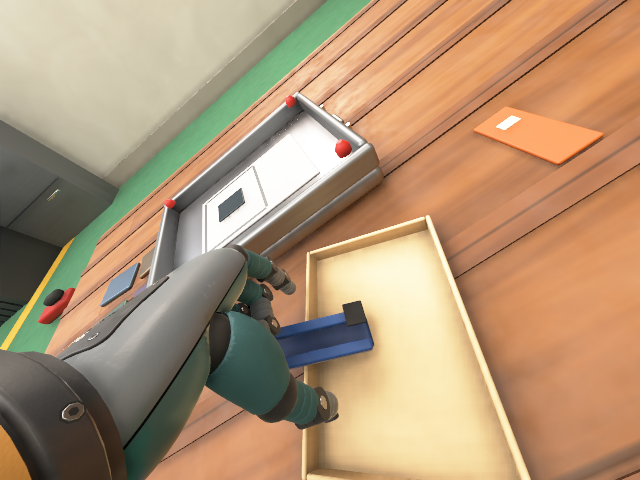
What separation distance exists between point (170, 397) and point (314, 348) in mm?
141

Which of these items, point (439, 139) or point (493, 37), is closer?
point (439, 139)

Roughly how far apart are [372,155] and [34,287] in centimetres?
256.0

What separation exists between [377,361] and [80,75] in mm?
2520

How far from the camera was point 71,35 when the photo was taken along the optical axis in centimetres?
144.0

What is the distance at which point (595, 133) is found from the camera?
0.19 m

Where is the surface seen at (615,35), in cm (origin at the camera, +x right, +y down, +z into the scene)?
(29.5, -20.4, 22.5)

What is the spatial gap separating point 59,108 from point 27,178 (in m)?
0.55

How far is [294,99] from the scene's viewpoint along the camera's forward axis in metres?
0.40

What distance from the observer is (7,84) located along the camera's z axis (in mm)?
1479

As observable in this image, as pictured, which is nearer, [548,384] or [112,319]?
[112,319]

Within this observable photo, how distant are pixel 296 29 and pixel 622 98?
2.19 metres

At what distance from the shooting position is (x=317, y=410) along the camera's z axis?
0.402 ft

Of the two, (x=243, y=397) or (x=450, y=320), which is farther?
(x=450, y=320)

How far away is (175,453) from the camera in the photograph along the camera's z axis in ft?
0.76

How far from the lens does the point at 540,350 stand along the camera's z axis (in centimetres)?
14.2

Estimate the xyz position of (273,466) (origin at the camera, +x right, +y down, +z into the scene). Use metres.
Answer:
(-0.038, 0.183, 0.183)

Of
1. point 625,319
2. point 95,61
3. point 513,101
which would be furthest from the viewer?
point 95,61

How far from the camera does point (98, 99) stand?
1669 mm

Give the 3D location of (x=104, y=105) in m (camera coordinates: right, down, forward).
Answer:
(-1.626, -1.015, 1.701)

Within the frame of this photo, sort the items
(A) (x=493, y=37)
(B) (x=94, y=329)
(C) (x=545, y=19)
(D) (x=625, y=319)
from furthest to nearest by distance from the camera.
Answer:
(A) (x=493, y=37) → (C) (x=545, y=19) → (D) (x=625, y=319) → (B) (x=94, y=329)

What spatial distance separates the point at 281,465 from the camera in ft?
0.59

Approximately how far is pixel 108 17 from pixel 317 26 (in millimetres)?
1340
